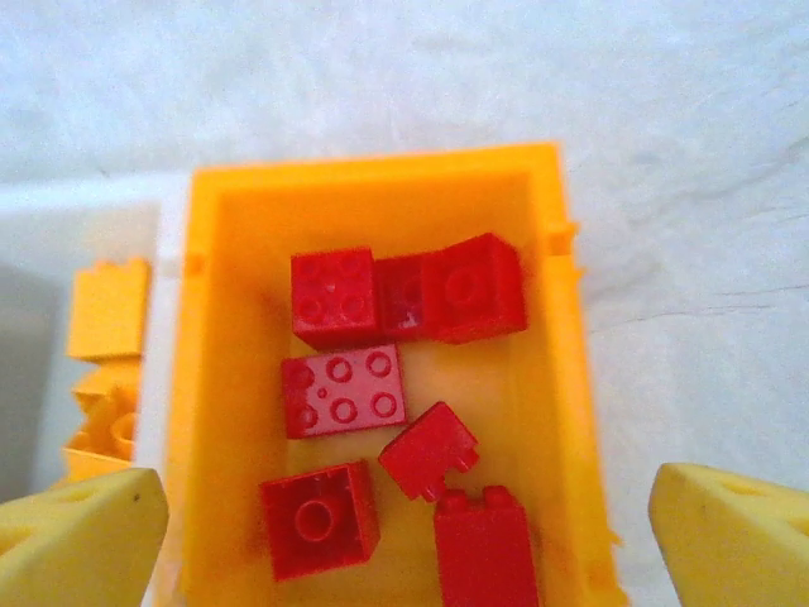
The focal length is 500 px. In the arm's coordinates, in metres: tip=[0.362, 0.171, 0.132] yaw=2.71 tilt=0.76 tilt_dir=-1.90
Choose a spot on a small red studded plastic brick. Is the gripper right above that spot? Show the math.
Small red studded plastic brick: at (436, 443)
Going straight down, the gripper lands at: (430, 474)
Error right in the picture ~ 0.003 m
Error up in the picture ~ 0.011 m
Picture right, in the arm's axes = (cos(yaw), sin(yaw)) = (cos(2.71), sin(2.71)) = (-0.908, 0.418)
Picture up, in the arm's axes = (-sin(yaw), cos(yaw)) = (-0.418, -0.908)
Move = error right * picture right + error up * picture up = 0.003 * (-0.908, 0.418) + 0.011 * (-0.418, -0.908) = (-0.007, -0.009) m
Goal = tip + move = (0.362, 0.171) + (-0.007, -0.009) = (0.355, 0.162) m
Length of the move = sqrt((-0.007)**2 + (-0.009)**2) = 0.011 m
Lined up (within 0.02 m)? 0.011 < 0.02, so yes
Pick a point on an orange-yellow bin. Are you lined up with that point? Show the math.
Orange-yellow bin: at (510, 202)
Going straight down, the gripper lands at: (430, 474)
Error right in the picture ~ 0.030 m
Error up in the picture ~ 0.084 m
Picture right, in the arm's axes = (cos(yaw), sin(yaw)) = (cos(2.71), sin(2.71)) = (-0.908, 0.418)
Picture up, in the arm's axes = (-sin(yaw), cos(yaw)) = (-0.418, -0.908)
Move = error right * picture right + error up * picture up = 0.030 * (-0.908, 0.418) + 0.084 * (-0.418, -0.908) = (-0.062, -0.064) m
Goal = tip + move = (0.362, 0.171) + (-0.062, -0.064) = (0.300, 0.107) m
Length of the move = sqrt((-0.062)**2 + (-0.064)**2) = 0.089 m
Lined up (within 0.02 m)? 0.089 >= 0.02, so no
